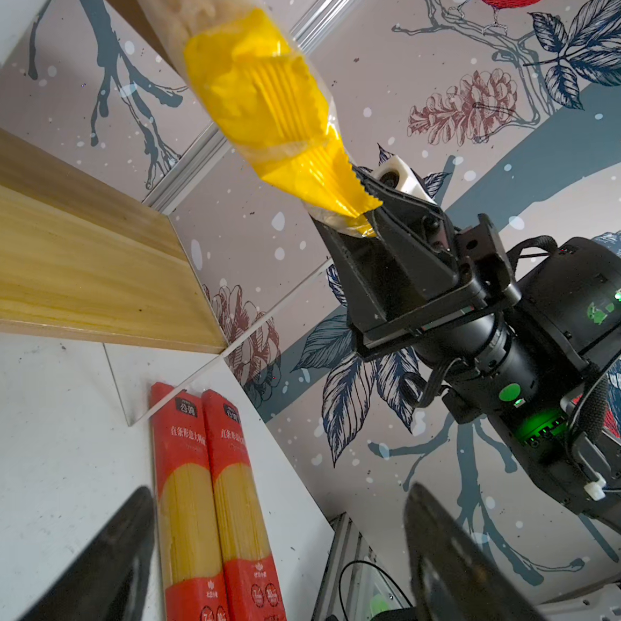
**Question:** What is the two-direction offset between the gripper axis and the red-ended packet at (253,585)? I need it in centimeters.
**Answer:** left: 2.4; down: 35.9

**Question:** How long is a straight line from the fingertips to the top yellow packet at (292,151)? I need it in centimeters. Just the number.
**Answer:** 9.7

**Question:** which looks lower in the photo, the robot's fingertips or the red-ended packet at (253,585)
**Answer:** the red-ended packet at (253,585)

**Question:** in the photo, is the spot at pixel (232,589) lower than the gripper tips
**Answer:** yes

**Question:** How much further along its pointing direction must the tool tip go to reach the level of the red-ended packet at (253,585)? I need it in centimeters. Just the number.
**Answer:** 15.9

